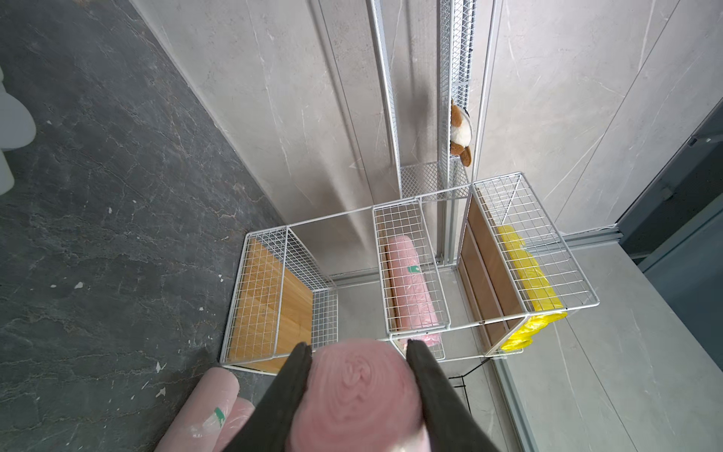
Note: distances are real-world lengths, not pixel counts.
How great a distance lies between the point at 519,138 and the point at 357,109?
34.1cm

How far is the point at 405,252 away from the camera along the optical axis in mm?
377

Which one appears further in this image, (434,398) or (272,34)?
(272,34)

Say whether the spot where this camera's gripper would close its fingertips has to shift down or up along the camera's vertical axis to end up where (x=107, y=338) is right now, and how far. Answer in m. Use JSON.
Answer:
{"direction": "down", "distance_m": 0.052}

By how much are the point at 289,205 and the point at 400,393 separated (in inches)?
23.14

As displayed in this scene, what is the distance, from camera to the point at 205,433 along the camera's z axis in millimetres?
251

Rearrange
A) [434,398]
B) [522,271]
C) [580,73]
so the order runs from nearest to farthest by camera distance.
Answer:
[434,398], [522,271], [580,73]

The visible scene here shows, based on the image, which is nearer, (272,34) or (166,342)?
(166,342)

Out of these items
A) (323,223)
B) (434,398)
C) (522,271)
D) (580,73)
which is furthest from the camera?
(323,223)

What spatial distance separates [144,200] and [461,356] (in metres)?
0.767

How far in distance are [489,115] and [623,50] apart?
0.207m

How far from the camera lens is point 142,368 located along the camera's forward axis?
248mm

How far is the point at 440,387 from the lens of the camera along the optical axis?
72 millimetres

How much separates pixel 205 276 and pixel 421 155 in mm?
443

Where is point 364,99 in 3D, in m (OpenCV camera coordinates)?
(0.006, -0.194, 0.449)

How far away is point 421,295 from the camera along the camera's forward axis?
34.8 centimetres

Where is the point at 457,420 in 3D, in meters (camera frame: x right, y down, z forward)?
(0.024, 0.047, 0.062)

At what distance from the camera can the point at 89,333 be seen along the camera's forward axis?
0.213 meters

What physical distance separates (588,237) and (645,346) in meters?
0.292

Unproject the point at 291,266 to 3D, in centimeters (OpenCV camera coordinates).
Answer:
(-16.3, 11.0, 59.7)

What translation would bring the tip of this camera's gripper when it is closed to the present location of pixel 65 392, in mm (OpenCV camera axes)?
(-225, 75, 97)

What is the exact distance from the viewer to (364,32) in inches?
14.80

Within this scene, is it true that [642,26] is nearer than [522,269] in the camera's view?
No

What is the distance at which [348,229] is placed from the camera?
2.334ft

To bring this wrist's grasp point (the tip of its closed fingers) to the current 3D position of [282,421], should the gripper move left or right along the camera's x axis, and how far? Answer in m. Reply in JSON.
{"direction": "left", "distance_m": 0.021}

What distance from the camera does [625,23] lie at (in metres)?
0.383

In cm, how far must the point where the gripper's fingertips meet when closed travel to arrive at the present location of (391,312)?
24.8
